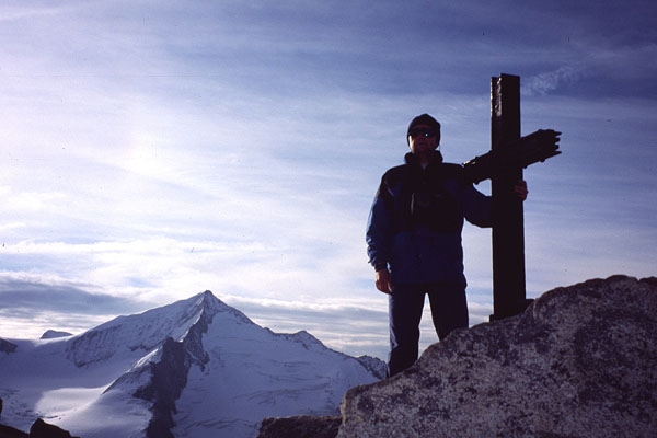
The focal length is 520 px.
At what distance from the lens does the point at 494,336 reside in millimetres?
3543

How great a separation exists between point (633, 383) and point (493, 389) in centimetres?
86

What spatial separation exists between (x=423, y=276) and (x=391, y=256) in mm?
396

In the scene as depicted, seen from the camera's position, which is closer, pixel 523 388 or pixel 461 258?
pixel 523 388

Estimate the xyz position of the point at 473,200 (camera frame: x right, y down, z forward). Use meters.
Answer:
(1.44, -0.18, 5.18)

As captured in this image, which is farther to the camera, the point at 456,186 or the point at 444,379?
the point at 456,186

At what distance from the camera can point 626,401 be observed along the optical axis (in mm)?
3240

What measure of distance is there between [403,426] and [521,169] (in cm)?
283

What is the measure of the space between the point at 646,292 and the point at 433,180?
7.11 feet

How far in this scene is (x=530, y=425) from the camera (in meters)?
3.27

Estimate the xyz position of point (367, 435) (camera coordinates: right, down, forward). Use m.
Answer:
(0.25, 1.39, 3.36)

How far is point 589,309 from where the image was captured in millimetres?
3479

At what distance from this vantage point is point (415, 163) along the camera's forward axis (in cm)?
524

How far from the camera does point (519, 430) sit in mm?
3264

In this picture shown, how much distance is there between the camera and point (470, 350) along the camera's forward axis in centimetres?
351

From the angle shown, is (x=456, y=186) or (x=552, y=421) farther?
(x=456, y=186)

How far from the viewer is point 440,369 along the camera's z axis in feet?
11.5

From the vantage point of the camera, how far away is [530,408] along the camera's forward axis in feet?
10.8

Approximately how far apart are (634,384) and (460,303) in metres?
1.72

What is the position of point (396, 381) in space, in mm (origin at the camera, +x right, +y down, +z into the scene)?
(459, 1091, 3506)

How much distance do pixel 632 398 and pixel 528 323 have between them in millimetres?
730
